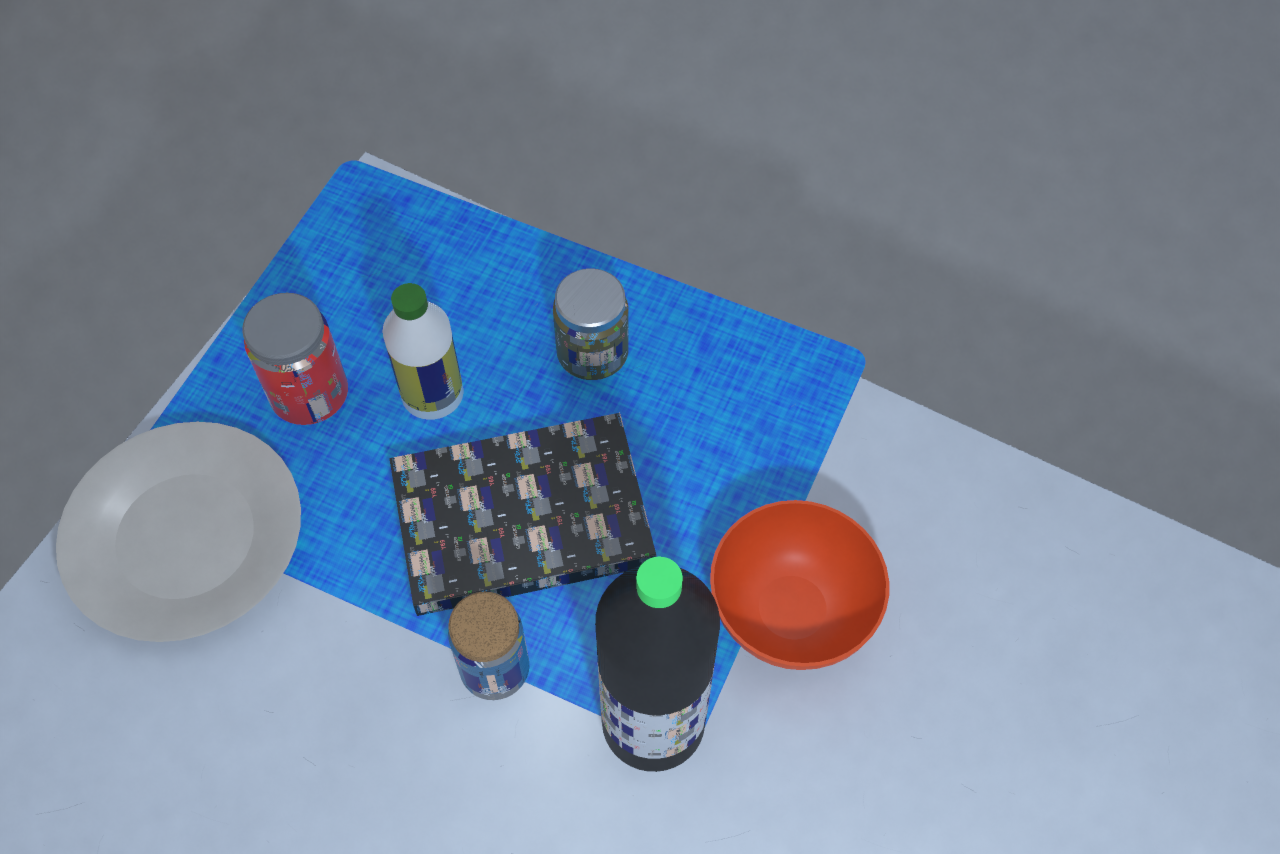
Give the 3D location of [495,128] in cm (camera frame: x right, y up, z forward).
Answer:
(-24.0, 49.5, 230.8)

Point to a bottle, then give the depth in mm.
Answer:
(422,354), 1225 mm

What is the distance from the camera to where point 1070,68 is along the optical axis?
237.8cm

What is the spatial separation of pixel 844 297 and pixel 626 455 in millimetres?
956

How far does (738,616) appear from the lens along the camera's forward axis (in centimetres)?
121.2

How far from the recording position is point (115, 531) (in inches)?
49.63

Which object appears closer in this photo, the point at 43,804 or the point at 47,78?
the point at 43,804

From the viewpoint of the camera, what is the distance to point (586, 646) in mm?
1214

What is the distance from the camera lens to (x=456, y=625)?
1.11 metres

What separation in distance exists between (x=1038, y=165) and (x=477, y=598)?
150.6cm

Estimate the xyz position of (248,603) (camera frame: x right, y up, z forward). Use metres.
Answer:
(-0.341, -0.154, 1.211)

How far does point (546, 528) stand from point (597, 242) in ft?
3.37

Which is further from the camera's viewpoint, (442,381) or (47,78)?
(47,78)

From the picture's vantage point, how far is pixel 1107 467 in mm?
2006

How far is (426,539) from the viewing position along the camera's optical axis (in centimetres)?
123.7

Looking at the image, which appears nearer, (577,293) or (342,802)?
(342,802)

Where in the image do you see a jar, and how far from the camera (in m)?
(591, 324), 1.261 m

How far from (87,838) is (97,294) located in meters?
1.21

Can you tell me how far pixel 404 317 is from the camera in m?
1.20
